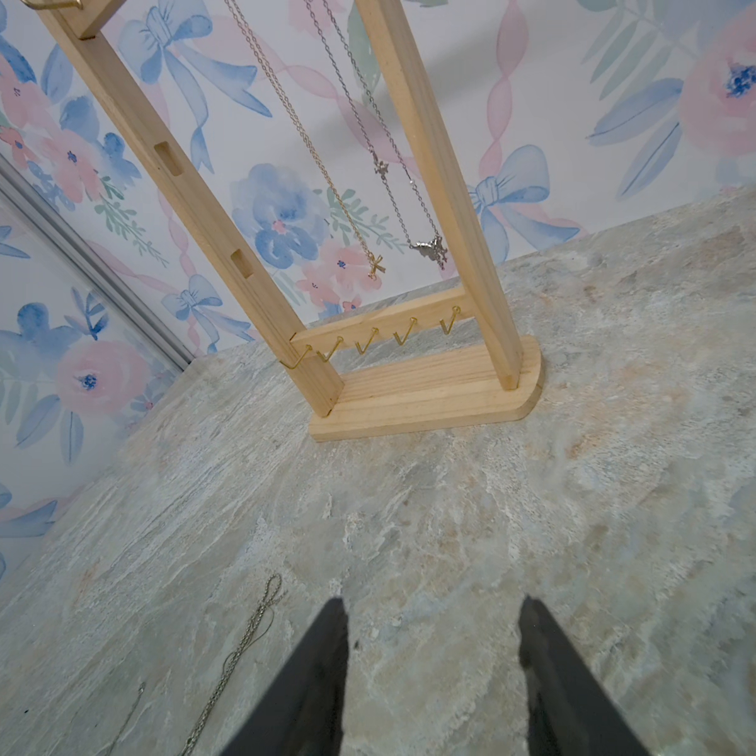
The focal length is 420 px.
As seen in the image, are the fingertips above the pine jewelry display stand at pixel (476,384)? no
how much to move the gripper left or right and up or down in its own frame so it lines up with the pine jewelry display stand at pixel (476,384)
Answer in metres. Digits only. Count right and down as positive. (0.03, 0.09)
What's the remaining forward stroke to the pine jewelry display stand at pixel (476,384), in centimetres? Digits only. 28
